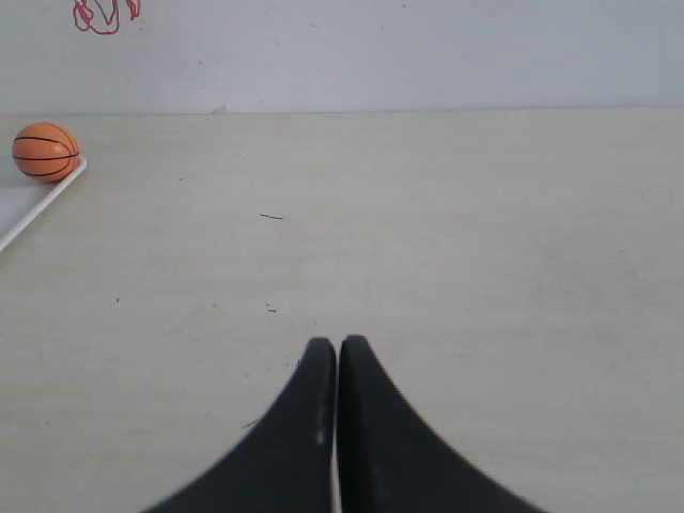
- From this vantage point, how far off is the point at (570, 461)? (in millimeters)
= 277
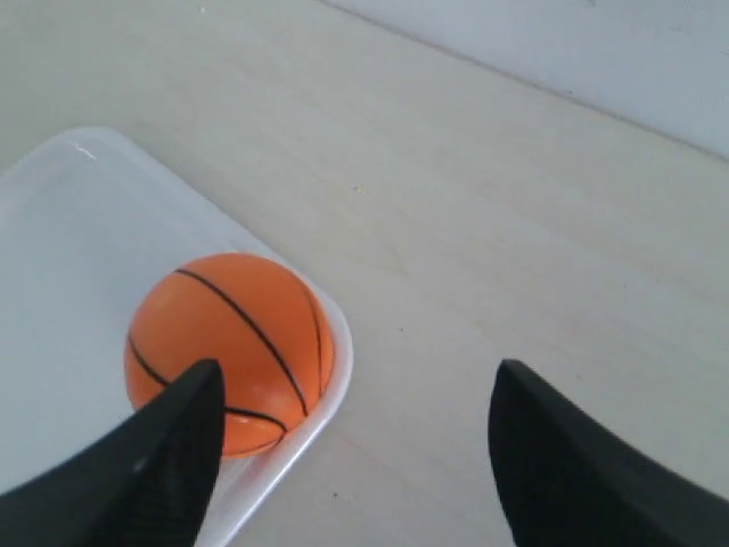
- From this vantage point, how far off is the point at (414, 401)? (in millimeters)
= 187
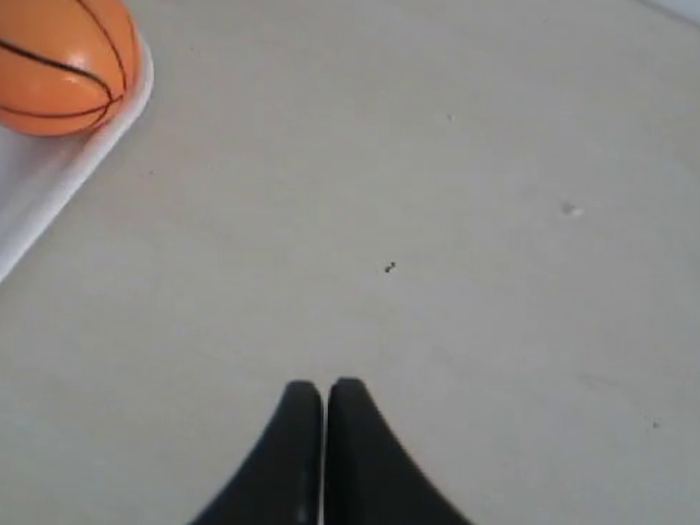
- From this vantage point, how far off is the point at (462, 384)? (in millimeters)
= 237
